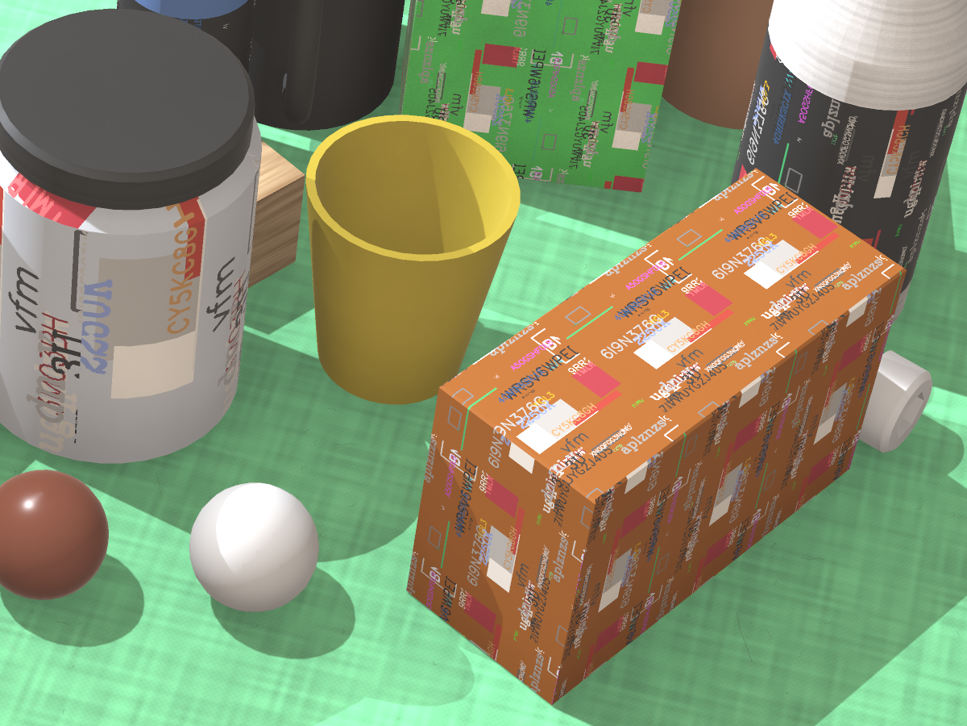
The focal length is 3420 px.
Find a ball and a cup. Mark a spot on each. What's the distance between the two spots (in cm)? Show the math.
Ball: at (49, 535), depth ≈ 102.6 cm
Cup: at (404, 206), depth ≈ 113.7 cm
Gap across the image ≈ 14.7 cm
Depth gap = 113.7 − 102.6 = 11.1 cm
Distance = √(gap across the image² + depth gap²) = √(14.7² + 11.1²) = 18.4 cm
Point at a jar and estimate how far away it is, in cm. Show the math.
Pixel: (122, 233)
Edge pixels: (130, 9), (130, 461)
Apparent size = 461 − 9 = 452 px
True size ≈ 14.4 cm
Distance from the camera = focal length × true size ÷ apparent size = 3420 × 14.4 ÷ 452 = 109.0 cm
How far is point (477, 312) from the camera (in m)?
1.116
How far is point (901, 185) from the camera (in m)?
1.128
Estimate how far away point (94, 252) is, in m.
1.024
